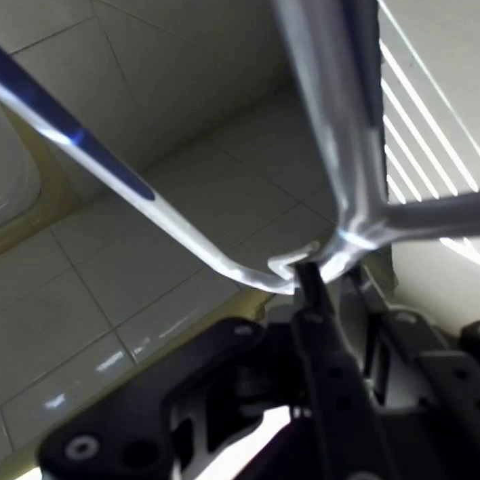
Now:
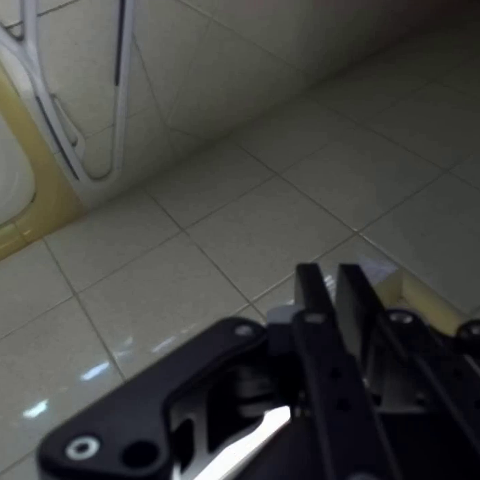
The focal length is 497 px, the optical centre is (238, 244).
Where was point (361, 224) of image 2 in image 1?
[307, 195]
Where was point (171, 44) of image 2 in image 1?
[146, 61]
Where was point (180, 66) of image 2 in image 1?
[156, 79]
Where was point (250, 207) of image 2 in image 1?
[218, 190]
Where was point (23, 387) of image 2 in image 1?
[31, 336]
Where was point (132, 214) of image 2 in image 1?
[122, 204]
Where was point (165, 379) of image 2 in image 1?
on the gripper
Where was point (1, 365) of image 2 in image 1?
[14, 323]
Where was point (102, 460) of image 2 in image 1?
on the gripper
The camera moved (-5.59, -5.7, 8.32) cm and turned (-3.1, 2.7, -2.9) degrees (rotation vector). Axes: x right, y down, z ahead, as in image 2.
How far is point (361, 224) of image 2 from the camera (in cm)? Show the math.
Same point in image 1: (307, 195)
Lens distortion: small
Corrected for the turn = (307, 195) rotated by (3.1, -2.7, 2.9) degrees = (287, 171)
Parallax in x = 287 − 361 = -74 px
Pixels from centre = 287 − 238 = 49 px
Depth = (focal length × move right − pixels from centre × move ahead) / parallax = (497 × (-5.59) − 49 × 8.32) / (-74) = (-2778.23 − 407.68) / (-74) = -3185.91 / (-74) = 43.1 cm
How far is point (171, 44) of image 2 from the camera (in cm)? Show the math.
Same point in image 1: (146, 61)
Lens distortion: small
Corrected for the turn = (146, 61) rotated by (3.1, -2.7, 2.9) degrees = (130, 23)
Parallax in x = 130 − 171 = -41 px
Pixels from centre = 130 − 238 = -108 px
Depth = (focal length × move right − pixels from centre × move ahead) / parallax = (497 × (-5.59) − (-108) × 8.32) / (-41) = (-2778.23 − (-898.56)) / (-41) = -1879.67 / (-41) = 45.8 cm
